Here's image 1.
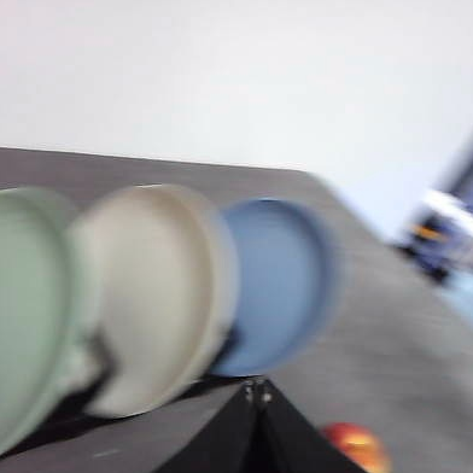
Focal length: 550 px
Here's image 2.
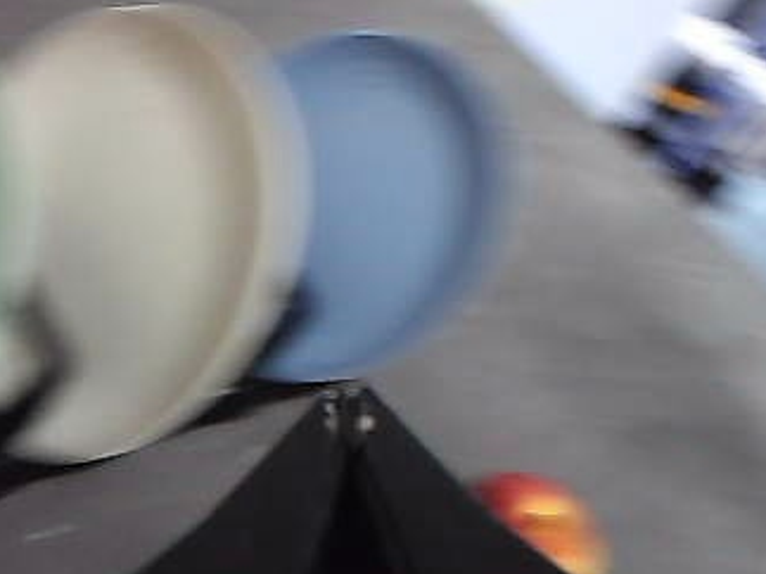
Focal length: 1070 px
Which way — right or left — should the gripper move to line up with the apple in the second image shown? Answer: Right.
